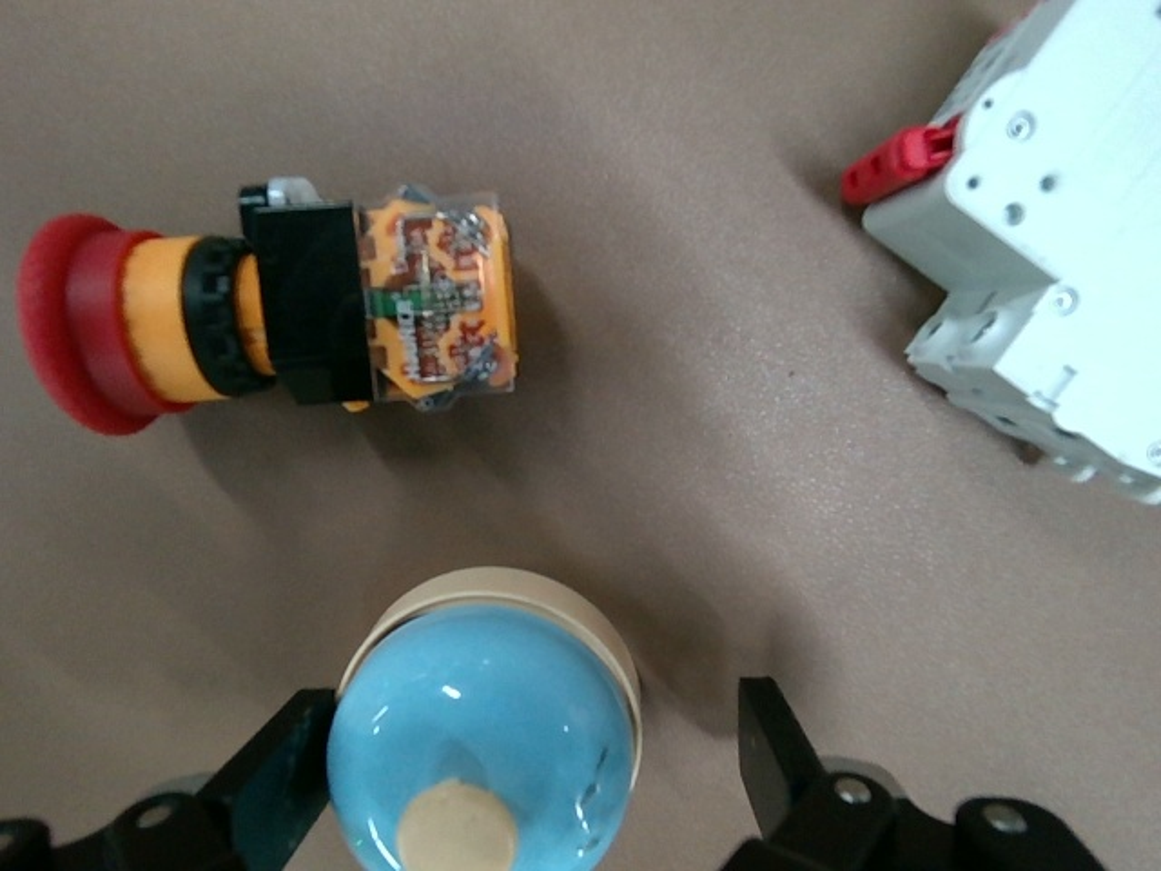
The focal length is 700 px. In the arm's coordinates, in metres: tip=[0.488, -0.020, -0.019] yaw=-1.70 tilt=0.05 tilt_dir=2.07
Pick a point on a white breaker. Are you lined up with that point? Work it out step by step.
White breaker: at (1038, 225)
Spot straight below the gripper: (538, 693)
Offset right in the image ≈ 0.080 m
Offset up in the image ≈ 0.099 m
Image right, in the arm's axes = (cos(yaw), sin(yaw)) = (cos(-1.70), sin(-1.70)) = (-0.129, -0.992)
Image up, in the arm's axes = (-sin(yaw), cos(yaw)) = (0.992, -0.129)
Move = offset right × image right + offset up × image up = 0.080 × (-0.129, -0.992) + 0.099 × (0.992, -0.129) = (0.088, -0.092) m
Goal = tip + move = (0.488, -0.020) + (0.088, -0.092) = (0.576, -0.112) m
Length of the move = √(0.088² + (-0.092)²) = 0.127 m
Lined up (within 0.02 m)? 0.127 ≥ 0.02, so no
